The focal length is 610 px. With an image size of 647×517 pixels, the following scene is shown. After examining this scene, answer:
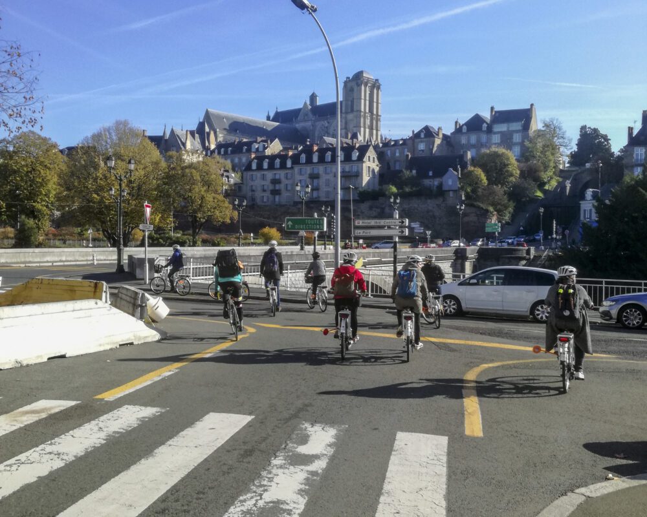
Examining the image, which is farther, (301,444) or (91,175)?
(91,175)

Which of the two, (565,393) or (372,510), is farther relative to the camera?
(565,393)

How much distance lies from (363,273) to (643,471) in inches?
947

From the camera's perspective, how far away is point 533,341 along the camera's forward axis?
1308 centimetres

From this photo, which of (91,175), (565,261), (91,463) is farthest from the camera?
(91,175)

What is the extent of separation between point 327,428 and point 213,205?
60.2 m

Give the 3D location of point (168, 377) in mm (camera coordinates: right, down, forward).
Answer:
(-2163, 1657, 8500)

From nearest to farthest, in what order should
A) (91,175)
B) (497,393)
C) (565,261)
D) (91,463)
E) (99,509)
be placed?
(99,509) → (91,463) → (497,393) → (565,261) → (91,175)

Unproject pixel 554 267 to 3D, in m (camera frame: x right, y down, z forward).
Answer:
(16.83, 0.68, 44.44)

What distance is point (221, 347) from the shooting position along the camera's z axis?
11227mm

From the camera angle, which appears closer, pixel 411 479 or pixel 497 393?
pixel 411 479

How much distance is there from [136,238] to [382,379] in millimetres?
63967

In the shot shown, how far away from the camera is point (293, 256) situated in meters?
37.9

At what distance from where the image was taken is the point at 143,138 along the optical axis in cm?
6178

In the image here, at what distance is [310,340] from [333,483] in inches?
296

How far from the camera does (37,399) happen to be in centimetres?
716

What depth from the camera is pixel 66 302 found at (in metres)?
10.2

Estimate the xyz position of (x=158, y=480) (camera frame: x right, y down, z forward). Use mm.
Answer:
(-1280, 1721, 4715)

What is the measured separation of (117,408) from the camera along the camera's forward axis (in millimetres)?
6824

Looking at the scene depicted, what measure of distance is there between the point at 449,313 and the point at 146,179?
4434cm

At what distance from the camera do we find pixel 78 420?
20.7 ft

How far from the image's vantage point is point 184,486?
461 centimetres

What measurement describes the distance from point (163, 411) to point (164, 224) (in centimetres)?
5649
